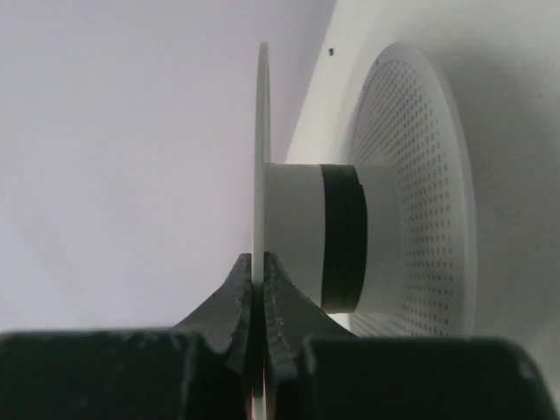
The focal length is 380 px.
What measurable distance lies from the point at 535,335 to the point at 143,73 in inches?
15.42

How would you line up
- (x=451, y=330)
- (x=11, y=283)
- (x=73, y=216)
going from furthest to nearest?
1. (x=11, y=283)
2. (x=73, y=216)
3. (x=451, y=330)

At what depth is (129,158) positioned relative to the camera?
0.488 metres

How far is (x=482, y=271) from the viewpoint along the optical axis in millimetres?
173

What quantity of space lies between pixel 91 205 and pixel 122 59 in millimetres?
271

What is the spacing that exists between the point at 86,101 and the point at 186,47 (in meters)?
0.134

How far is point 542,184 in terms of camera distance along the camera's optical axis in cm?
14.7

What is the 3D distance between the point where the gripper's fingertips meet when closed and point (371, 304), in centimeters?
6.9

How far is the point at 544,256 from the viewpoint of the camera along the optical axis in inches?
5.70

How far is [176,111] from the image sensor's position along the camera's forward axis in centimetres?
43.6

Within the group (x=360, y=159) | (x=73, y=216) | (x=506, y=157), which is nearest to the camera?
(x=506, y=157)

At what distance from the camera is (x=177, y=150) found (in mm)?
491

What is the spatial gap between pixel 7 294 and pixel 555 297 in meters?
0.944

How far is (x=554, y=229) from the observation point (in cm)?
14.2

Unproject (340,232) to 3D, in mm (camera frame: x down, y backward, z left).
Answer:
(10, -172, -27)

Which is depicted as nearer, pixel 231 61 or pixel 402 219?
pixel 402 219

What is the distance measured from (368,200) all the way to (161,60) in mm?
297

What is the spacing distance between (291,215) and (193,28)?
0.887ft

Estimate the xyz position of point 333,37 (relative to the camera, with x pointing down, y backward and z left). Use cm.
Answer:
(-16.4, -35.7, -5.0)

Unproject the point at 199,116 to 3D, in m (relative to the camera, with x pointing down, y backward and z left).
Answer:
(-0.113, -0.448, 0.098)

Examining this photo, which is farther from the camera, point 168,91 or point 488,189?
point 168,91

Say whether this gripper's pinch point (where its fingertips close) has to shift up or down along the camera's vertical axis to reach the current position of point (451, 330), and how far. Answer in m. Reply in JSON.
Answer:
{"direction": "down", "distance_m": 0.024}

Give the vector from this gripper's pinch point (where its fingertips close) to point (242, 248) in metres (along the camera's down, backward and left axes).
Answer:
(0.056, -0.588, 0.066)

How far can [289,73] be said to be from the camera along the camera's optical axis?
1.350 ft

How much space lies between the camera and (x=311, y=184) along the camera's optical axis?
0.180 meters

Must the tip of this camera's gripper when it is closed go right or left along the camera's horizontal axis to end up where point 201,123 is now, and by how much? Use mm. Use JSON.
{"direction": "left", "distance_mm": 88}
